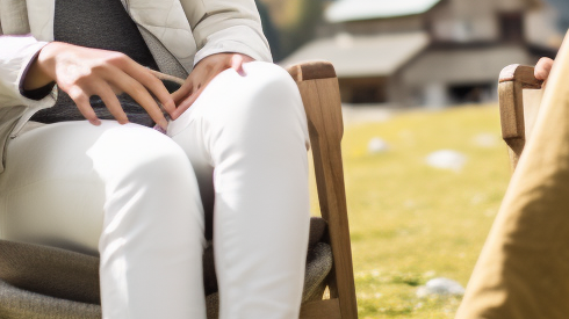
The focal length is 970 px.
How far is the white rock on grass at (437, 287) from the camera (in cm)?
503.1
